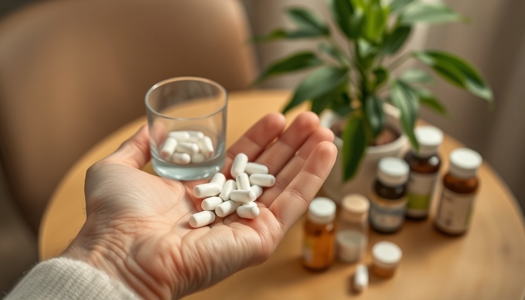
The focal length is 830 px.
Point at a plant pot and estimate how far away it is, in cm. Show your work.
Pixel: (367, 161)
Endpoints: (328, 196), (398, 111)
Apparent span = sqrt((398 - 328)^2 + (196 - 111)^2) = 110 px
Actual span ≈ 11.0 cm
Distance from the camera = focal length * actual span / apparent span = 830 * 11.0 / 110 = 83.0 cm
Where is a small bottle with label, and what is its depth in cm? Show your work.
Pixel: (422, 171)
Endpoints: (415, 218), (429, 126)
Apparent span = sqrt((429 - 415)^2 + (218 - 126)^2) = 93 px
Actual span ≈ 9.1 cm
Distance from the camera = focal length * actual span / apparent span = 830 * 9.1 / 93 = 81.2 cm
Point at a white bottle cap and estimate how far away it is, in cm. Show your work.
Pixel: (464, 163)
Endpoints: (450, 166), (481, 159)
Apparent span = sqrt((481 - 450)^2 + (166 - 159)^2) = 32 px
Actual span ≈ 3.0 cm
Distance from the camera = focal length * actual span / apparent span = 830 * 3.0 / 32 = 77.8 cm
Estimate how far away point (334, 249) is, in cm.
79.5
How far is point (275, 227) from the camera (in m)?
0.664
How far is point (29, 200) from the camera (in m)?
0.993
